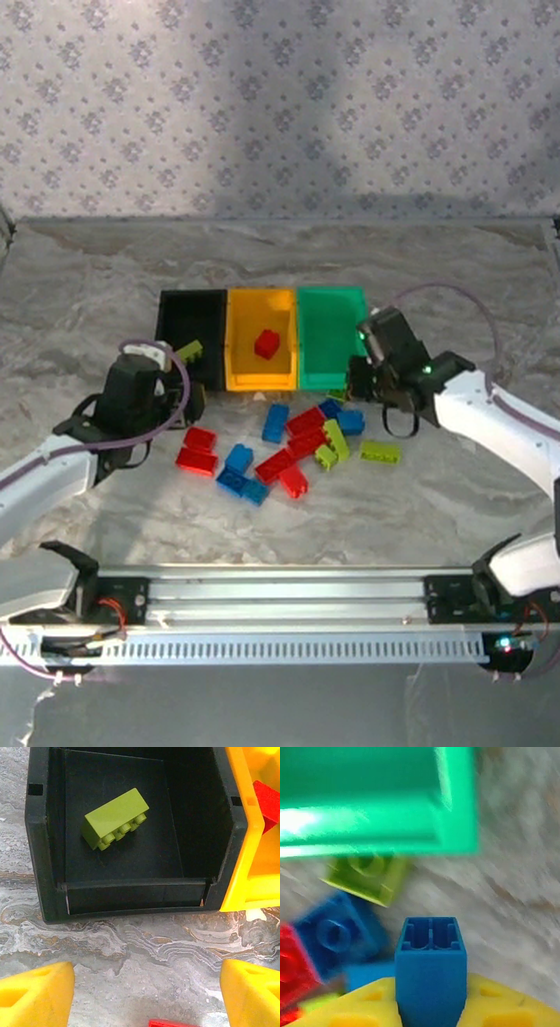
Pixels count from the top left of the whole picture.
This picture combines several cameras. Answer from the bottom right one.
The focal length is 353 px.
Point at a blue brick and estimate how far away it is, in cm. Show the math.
Pixel: (429, 962)
Edge pixels: (396, 998), (465, 998)
Apparent span = 465 − 396 = 69 px
Real span ≈ 1.5 cm
Distance from the camera = focal length × real span ÷ apparent span = 353 × 1.5 ÷ 69 = 7.7 cm
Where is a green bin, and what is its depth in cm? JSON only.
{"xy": [450, 755], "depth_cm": 10.8}
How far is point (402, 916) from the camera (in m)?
0.175
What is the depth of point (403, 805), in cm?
13.0
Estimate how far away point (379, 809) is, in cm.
13.4
